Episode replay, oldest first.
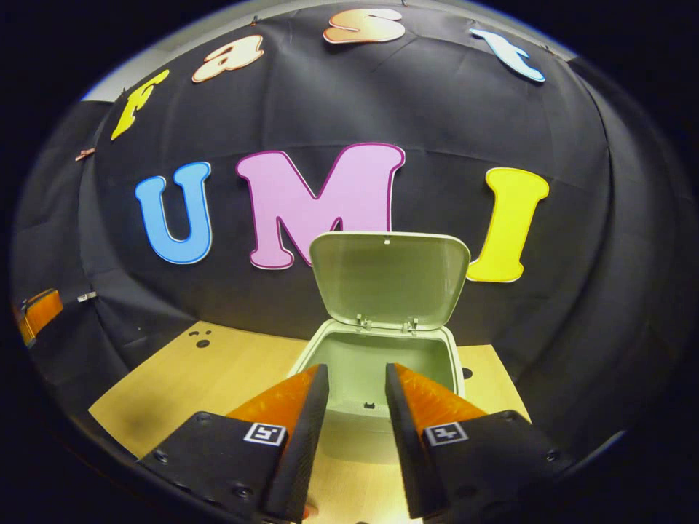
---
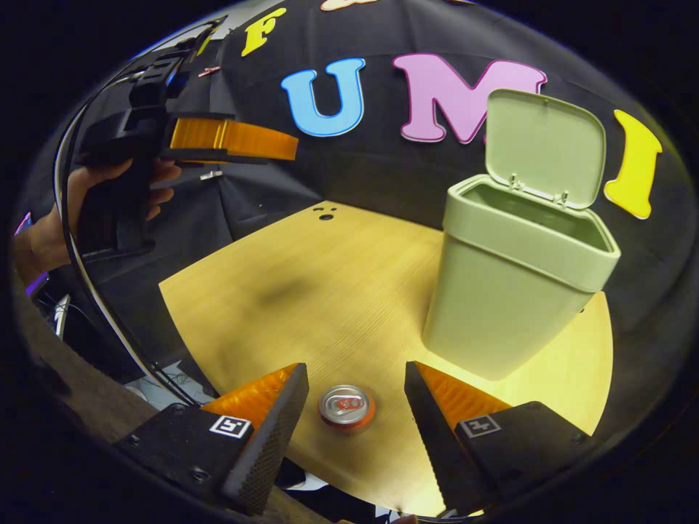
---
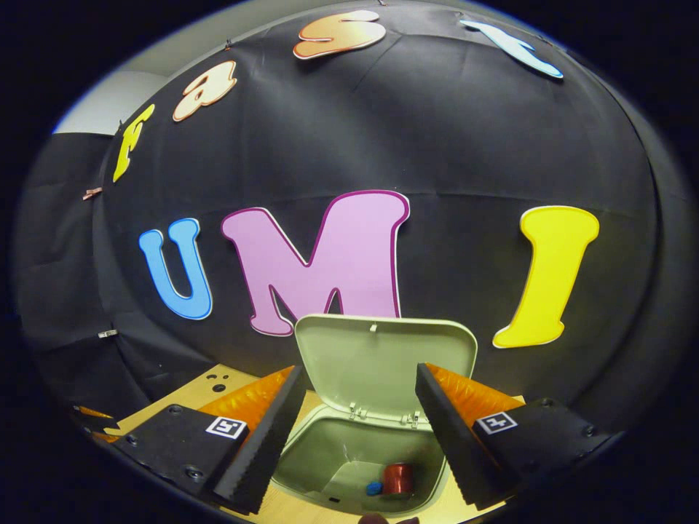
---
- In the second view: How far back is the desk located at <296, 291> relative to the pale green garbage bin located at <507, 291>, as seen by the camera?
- Roughly 0.28 meters.
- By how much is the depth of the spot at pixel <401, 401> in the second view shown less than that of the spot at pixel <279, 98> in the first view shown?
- 0.09 meters.
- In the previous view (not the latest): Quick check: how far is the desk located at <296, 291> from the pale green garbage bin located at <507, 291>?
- Roughly 0.40 meters.
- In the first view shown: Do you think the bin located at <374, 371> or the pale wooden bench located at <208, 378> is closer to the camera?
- The bin.
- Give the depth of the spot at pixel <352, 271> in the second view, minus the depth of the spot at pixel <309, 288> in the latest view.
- 0.14 meters.
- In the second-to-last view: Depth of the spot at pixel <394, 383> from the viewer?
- Roughly 0.29 meters.
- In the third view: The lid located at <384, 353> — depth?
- Roughly 0.21 meters.
